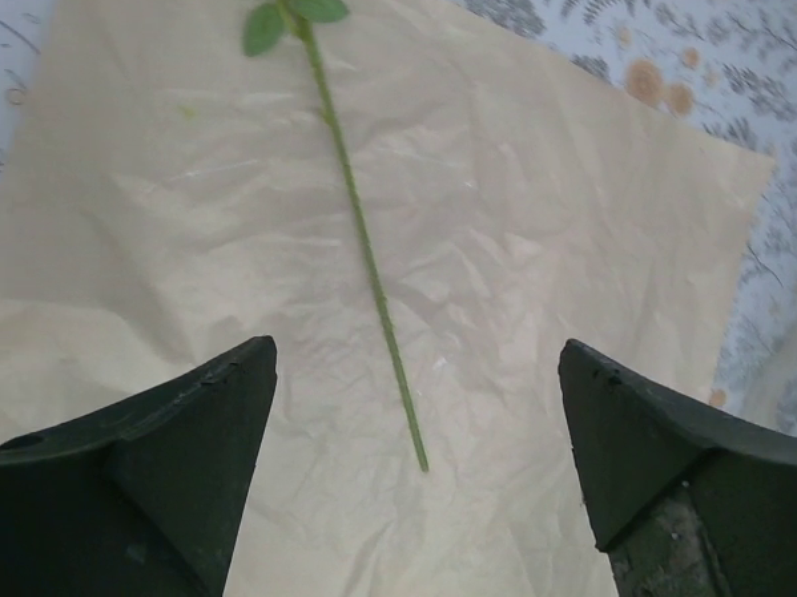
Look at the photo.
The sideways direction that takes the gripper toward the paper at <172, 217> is left.
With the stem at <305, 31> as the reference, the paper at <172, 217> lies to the left in the picture.
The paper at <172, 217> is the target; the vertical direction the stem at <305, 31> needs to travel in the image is down.
